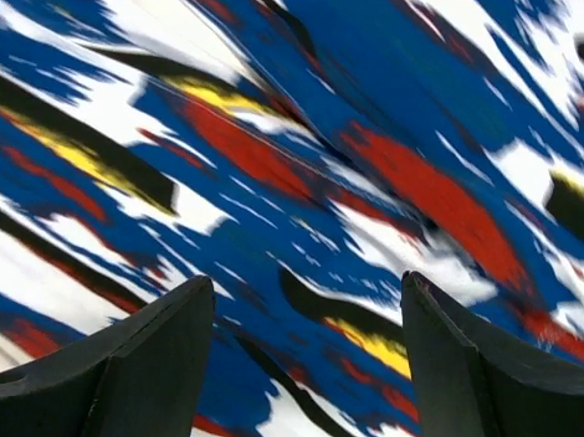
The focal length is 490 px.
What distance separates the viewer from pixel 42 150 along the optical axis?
0.990 feet

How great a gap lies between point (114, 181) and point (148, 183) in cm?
2.1

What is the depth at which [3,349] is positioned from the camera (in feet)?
1.046

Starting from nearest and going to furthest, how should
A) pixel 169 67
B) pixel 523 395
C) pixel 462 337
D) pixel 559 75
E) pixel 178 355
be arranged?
pixel 523 395 → pixel 462 337 → pixel 178 355 → pixel 559 75 → pixel 169 67

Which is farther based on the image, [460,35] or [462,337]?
[460,35]

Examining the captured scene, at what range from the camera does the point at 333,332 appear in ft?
0.909

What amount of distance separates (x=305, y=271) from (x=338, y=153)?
0.068m

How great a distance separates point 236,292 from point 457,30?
187 millimetres

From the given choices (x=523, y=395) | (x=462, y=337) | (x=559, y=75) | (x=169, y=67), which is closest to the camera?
(x=523, y=395)

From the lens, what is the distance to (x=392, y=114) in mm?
260

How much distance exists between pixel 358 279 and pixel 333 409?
0.253 feet

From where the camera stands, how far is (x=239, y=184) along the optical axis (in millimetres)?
280

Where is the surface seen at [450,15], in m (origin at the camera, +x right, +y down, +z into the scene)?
(0.082, -0.106, 0.250)

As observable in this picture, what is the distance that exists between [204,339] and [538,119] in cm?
20.4

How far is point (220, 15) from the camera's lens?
0.275 meters

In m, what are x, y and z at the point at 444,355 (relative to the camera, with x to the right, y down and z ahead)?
(0.030, 0.027, 0.093)

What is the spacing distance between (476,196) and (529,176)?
0.097ft

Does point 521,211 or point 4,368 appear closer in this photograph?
point 521,211

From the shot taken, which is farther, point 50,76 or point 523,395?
point 50,76

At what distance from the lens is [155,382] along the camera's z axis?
3.92 inches

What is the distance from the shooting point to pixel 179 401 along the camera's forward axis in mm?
115

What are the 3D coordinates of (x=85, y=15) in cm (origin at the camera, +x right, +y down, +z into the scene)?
(-11.9, -11.7, 29.1)

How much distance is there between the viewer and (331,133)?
0.265 m
